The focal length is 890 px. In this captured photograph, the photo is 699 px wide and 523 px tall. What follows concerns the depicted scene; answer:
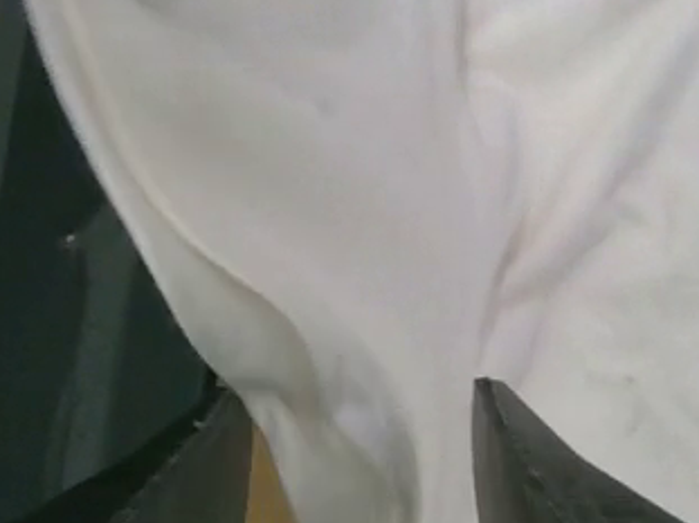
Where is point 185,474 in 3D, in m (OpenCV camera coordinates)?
(-0.019, 0.025, 0.104)

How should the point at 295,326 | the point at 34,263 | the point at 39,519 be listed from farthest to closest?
the point at 34,263 → the point at 295,326 → the point at 39,519

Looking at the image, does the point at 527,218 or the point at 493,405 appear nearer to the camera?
the point at 493,405

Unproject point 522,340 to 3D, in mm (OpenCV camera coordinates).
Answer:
(56, 26, 285)

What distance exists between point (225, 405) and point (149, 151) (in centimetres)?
4.0

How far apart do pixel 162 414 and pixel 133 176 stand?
0.824 feet

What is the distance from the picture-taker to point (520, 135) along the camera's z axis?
295 mm

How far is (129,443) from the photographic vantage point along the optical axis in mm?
356

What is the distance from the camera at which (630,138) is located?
27.8 cm

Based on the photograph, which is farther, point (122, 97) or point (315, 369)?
point (315, 369)

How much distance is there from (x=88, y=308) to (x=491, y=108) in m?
0.19

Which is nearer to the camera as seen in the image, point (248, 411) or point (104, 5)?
point (104, 5)

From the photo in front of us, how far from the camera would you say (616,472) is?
0.868ft

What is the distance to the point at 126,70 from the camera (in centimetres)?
11.5

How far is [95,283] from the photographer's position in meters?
0.38

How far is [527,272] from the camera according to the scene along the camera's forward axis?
288 mm

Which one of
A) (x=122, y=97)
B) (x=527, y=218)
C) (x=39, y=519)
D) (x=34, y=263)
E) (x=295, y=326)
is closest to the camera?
(x=39, y=519)

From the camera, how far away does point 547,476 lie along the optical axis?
9.8 cm

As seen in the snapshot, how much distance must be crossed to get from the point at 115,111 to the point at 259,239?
3.0cm

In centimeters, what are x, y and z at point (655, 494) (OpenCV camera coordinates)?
(9.1, 7.0, 25.8)

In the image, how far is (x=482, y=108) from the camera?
297mm

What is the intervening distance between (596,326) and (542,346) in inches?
0.73

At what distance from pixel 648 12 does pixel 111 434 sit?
255 millimetres
